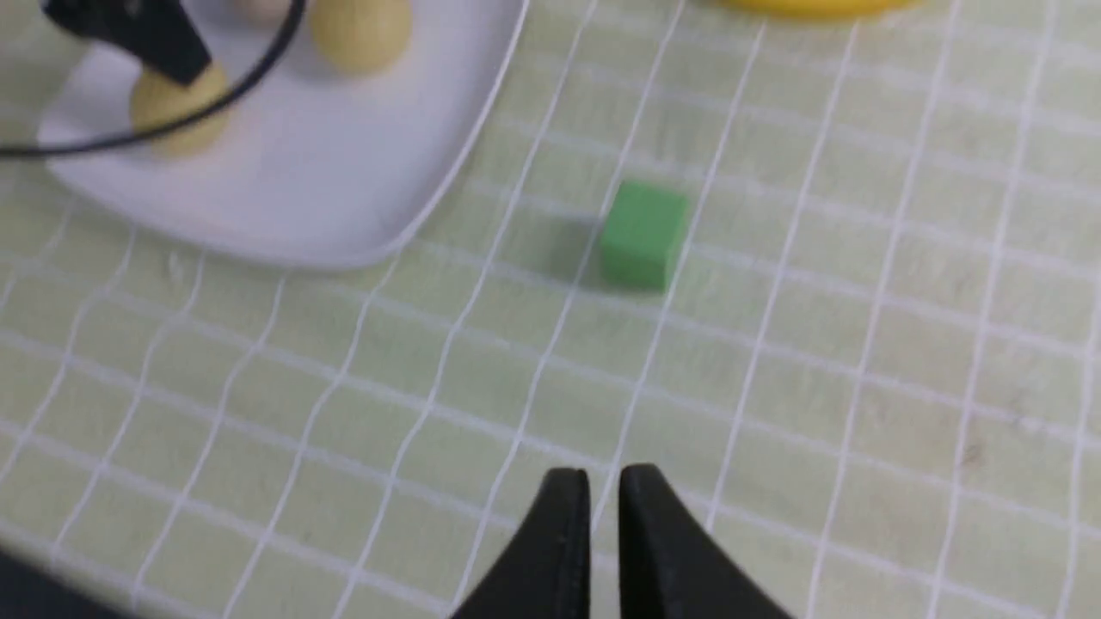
Whats the length of the green cube at 644,235 5.5cm.
From this photo, how wide is the green cube at 644,235? 3.8cm.
